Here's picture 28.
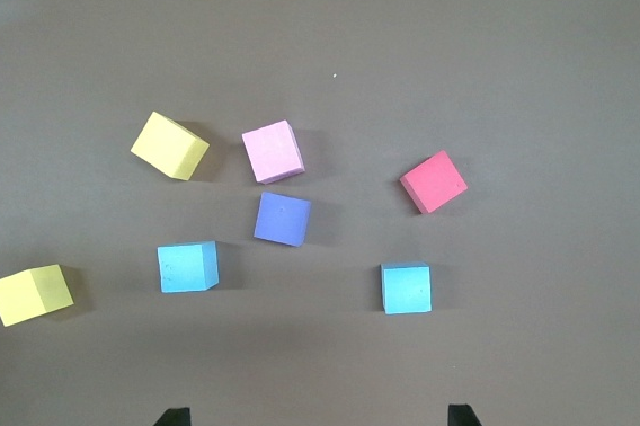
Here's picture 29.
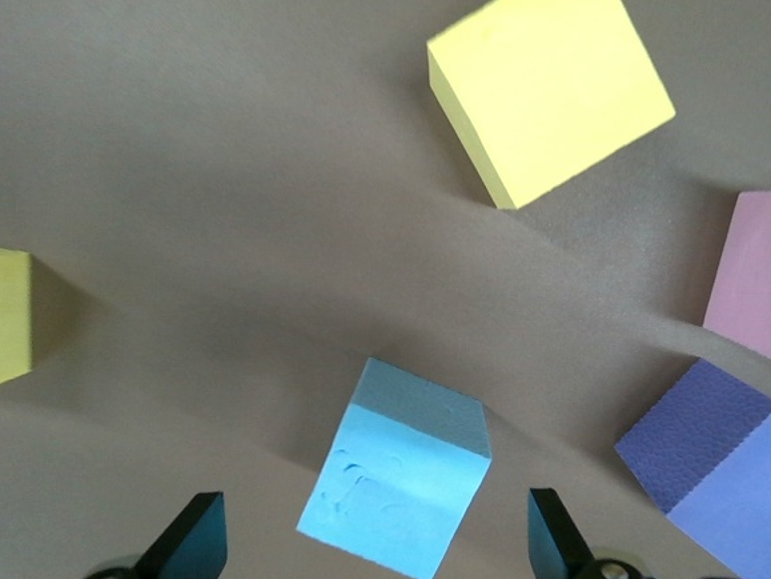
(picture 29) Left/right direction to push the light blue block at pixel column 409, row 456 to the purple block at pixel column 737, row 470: right.
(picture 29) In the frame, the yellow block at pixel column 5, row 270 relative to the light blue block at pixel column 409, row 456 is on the left.
